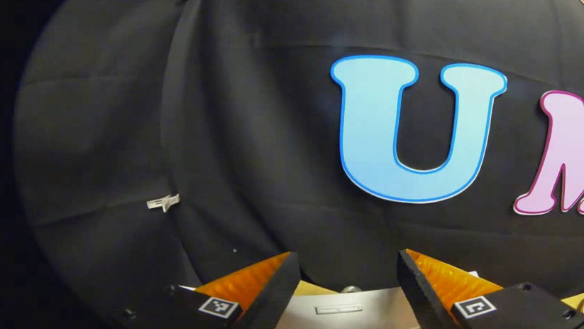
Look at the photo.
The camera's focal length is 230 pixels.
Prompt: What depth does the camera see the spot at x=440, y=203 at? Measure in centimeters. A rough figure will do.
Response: 35

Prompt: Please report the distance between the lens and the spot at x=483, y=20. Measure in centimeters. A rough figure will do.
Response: 21

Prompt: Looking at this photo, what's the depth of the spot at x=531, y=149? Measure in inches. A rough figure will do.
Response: 9

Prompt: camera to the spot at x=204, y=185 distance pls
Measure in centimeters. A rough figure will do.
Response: 59

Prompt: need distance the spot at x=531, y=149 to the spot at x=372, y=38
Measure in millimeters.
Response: 386

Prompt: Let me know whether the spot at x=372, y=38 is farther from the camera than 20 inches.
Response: No.

